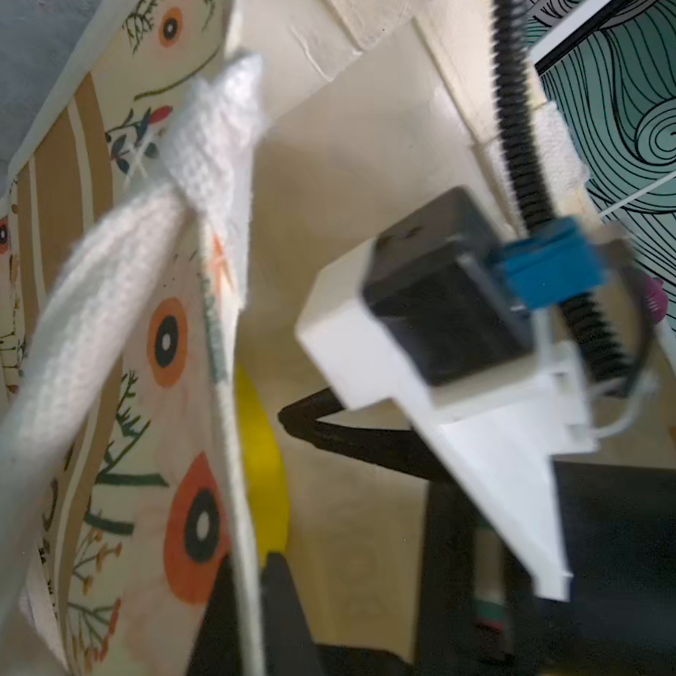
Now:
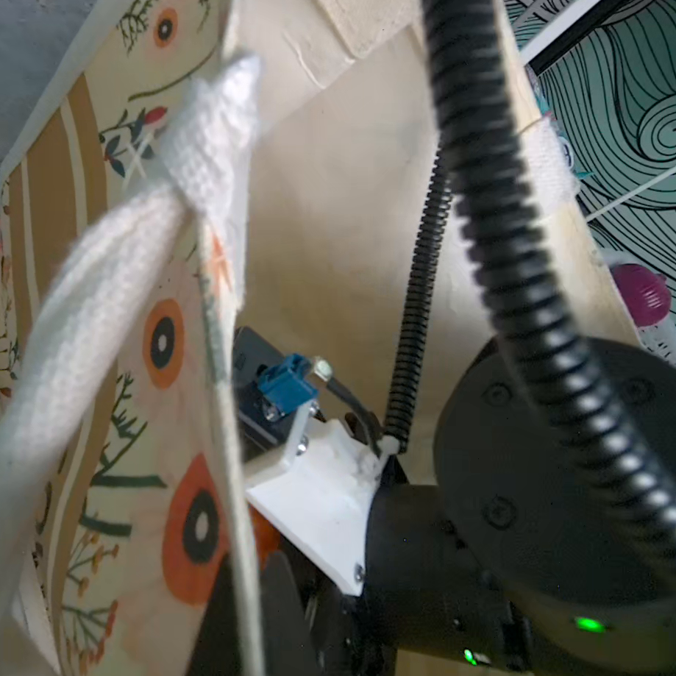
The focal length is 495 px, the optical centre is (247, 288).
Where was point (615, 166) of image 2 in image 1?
[613, 170]
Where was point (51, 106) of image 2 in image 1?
[59, 105]
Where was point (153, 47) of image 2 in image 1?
[158, 46]
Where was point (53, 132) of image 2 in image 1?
[60, 131]
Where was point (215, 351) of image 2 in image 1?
moved
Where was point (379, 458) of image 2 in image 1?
moved
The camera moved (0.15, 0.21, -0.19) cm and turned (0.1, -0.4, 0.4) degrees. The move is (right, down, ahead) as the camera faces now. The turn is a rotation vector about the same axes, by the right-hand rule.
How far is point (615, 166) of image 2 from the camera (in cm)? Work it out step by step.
In image 1: (613, 170)
Lens distortion: small, but non-square pixels can throw off triangulation
Depth by eye ≈ 74.5 cm
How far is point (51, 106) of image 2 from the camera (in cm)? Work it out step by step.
In image 1: (59, 105)
Lens distortion: small, but non-square pixels can throw off triangulation
Depth by eye ≈ 23.0 cm
